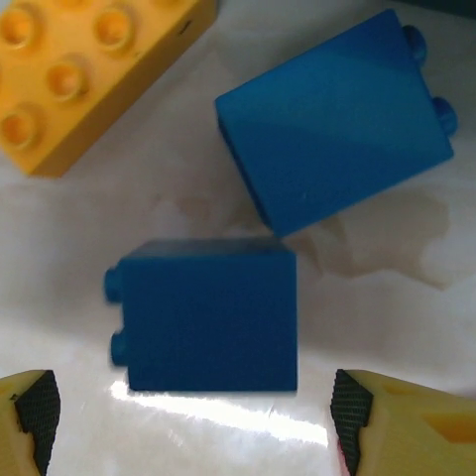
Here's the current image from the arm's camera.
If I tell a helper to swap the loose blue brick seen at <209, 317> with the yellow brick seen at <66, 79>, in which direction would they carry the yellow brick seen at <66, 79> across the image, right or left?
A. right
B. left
A. right
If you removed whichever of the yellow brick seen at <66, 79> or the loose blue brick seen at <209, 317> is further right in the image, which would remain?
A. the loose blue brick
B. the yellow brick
B. the yellow brick
